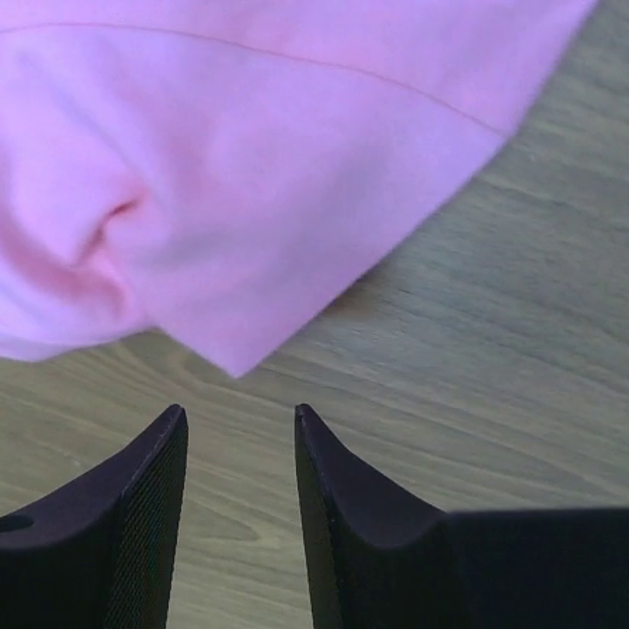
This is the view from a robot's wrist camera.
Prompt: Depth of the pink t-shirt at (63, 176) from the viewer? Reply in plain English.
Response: In camera coordinates, the pink t-shirt at (63, 176) has a depth of 16.0 cm.

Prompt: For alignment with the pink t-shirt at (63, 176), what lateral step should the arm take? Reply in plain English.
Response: Measured sideways from the fingers, the position of the pink t-shirt at (63, 176) is 5.1 cm to the left.

